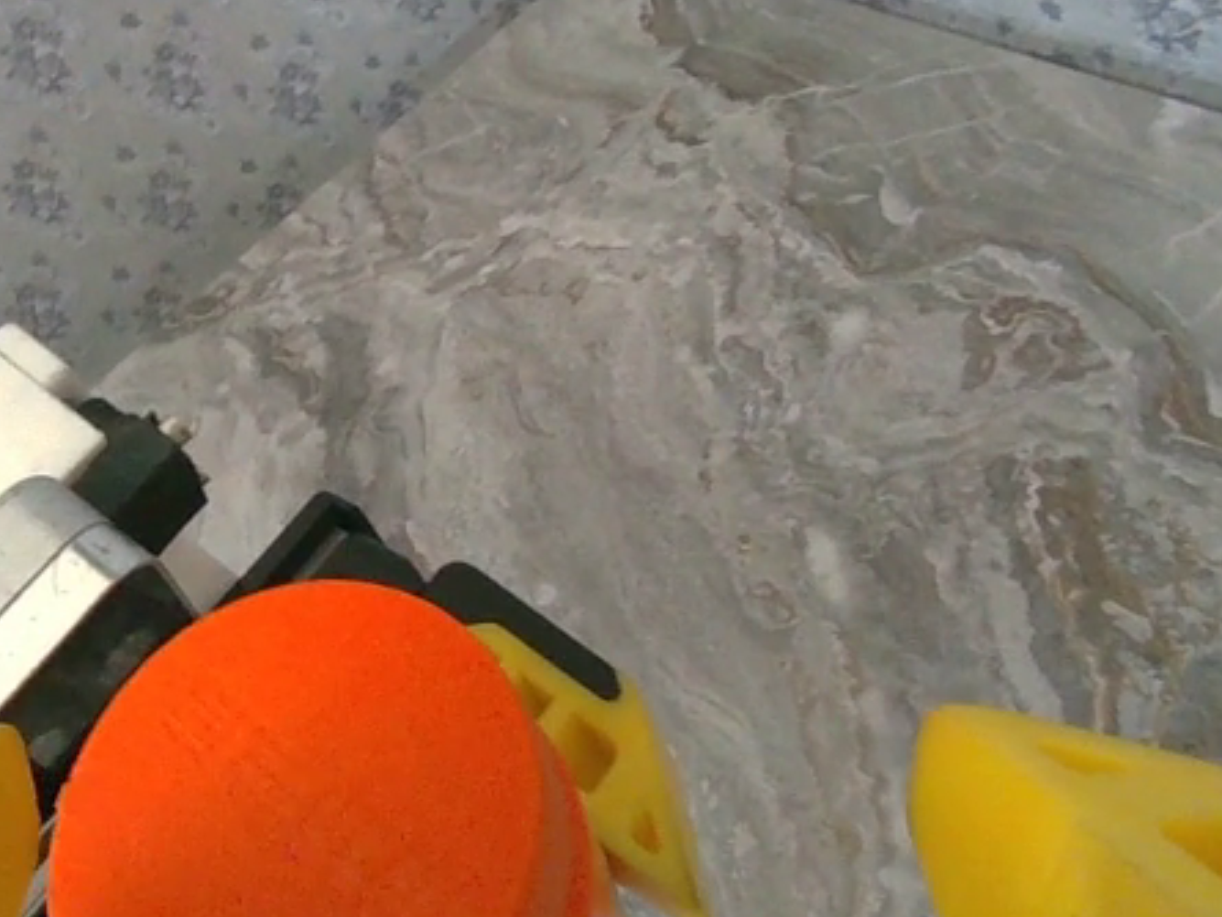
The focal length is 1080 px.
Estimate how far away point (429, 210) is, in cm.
64.7
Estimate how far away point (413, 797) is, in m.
0.10
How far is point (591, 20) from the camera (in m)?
0.69
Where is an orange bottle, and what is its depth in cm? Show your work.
Position in the image: (319, 814)
Endpoints: (61, 800), (578, 800)
Size in pixels = 578 - 61 = 517 px
Physical size ≈ 5.0 cm
Depth = focal length × physical size / size in pixels = 1080 × 5.0 / 517 = 10.4 cm
